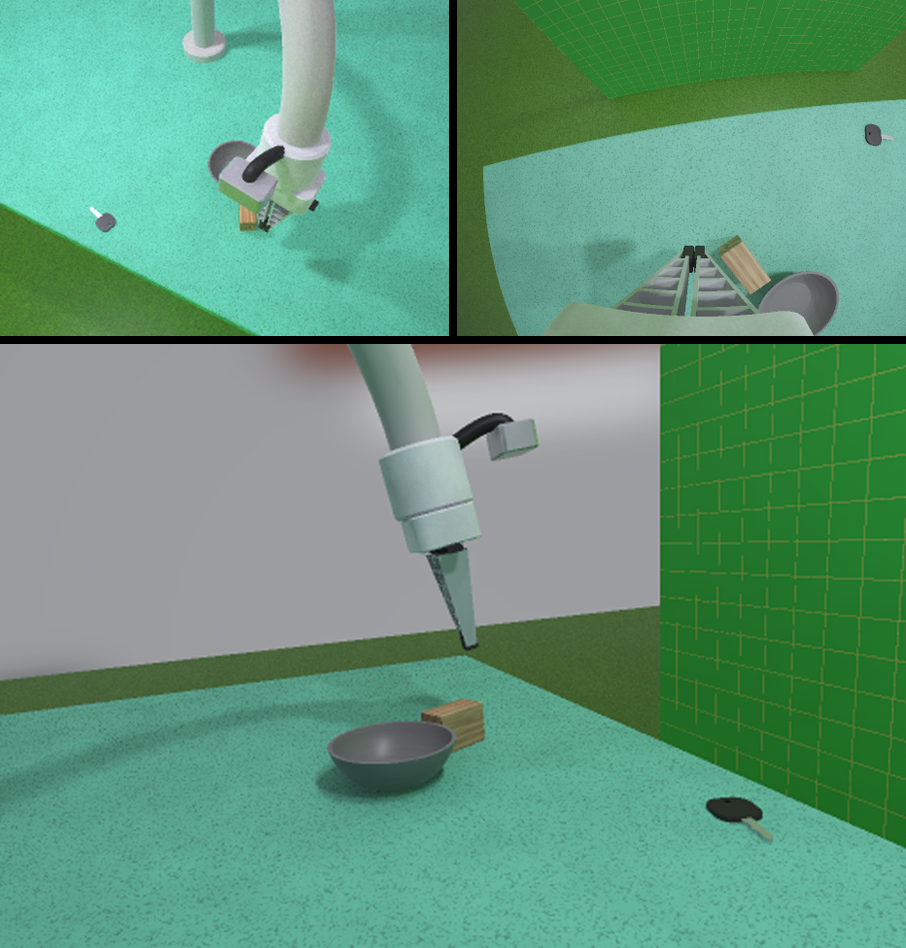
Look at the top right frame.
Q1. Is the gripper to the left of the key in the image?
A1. Yes

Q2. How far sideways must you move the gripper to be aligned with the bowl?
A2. Right 4.7 inches

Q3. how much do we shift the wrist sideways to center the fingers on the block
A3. Right 1.6 inches

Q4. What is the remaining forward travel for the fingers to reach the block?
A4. 1.4 inches

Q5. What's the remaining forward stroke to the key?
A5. 3.6 inches

